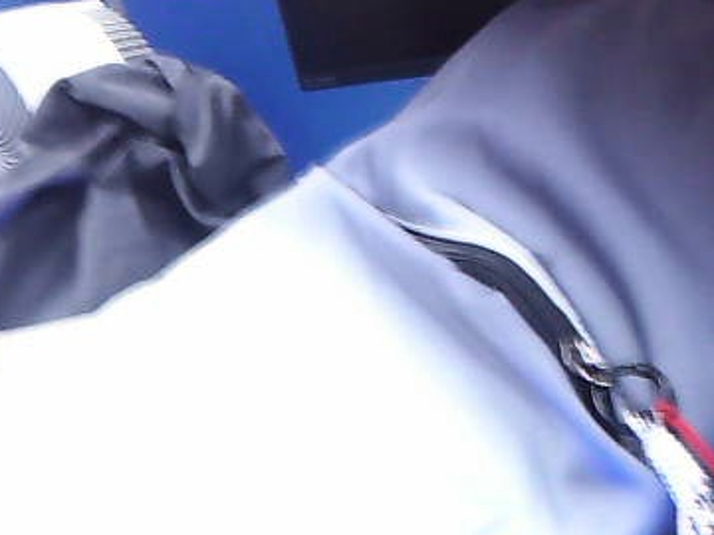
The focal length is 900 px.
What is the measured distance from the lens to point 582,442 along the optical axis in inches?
10.54

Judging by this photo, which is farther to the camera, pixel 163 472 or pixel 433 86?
pixel 433 86

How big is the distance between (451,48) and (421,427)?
0.411 meters

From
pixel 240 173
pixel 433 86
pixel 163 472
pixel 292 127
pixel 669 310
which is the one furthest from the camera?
pixel 292 127

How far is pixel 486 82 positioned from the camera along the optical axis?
0.395 m

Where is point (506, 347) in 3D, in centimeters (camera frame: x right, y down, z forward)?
(4.9, 2.6, 29.1)

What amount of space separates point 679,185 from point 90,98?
368 mm

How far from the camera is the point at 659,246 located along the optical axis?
30.1 centimetres

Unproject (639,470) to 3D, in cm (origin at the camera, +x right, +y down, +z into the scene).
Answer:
(8.0, 5.8, 25.5)

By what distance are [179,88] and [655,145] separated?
309mm

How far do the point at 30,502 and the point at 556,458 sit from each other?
0.698ft

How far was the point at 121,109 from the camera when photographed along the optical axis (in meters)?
0.542

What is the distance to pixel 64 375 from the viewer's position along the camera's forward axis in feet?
1.365

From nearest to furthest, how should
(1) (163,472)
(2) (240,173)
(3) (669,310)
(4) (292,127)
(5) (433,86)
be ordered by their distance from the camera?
(3) (669,310) < (1) (163,472) < (5) (433,86) < (2) (240,173) < (4) (292,127)

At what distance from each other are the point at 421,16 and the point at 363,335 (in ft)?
1.233

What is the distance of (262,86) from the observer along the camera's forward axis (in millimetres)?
951

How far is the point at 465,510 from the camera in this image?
0.289 meters

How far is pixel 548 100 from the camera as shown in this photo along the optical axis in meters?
0.367

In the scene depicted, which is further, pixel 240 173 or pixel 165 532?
pixel 240 173

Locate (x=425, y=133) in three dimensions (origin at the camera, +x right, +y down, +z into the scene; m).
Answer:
(0.030, -0.058, 0.386)

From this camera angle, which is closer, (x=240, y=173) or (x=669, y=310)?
(x=669, y=310)

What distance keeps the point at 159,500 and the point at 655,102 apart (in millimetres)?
241

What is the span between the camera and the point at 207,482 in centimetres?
33.9
